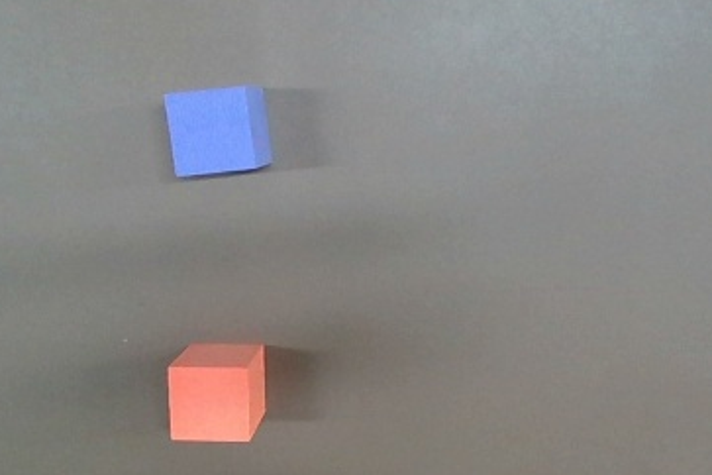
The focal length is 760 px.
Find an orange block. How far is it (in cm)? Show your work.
Position in the image: (214, 377)
Opposite edges: (216, 344), (216, 440)
Size in the image = 440 - 344 = 96 px
True size ≈ 7.7 cm
Depth = focal length × true size / size in the image = 760 × 7.7 / 96 = 61.0 cm
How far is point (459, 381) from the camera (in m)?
0.642
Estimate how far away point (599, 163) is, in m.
0.609
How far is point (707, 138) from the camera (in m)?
0.605
